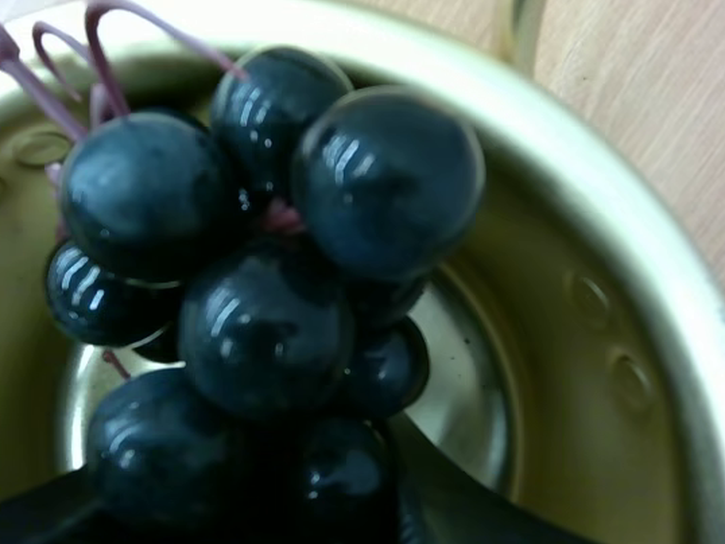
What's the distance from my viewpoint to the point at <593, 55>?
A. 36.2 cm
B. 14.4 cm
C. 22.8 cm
B
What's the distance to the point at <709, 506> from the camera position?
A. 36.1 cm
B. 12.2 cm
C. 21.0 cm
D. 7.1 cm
D
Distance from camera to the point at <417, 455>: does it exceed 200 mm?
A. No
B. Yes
A
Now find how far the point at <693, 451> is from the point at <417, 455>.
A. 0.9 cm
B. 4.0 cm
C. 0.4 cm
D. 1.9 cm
B
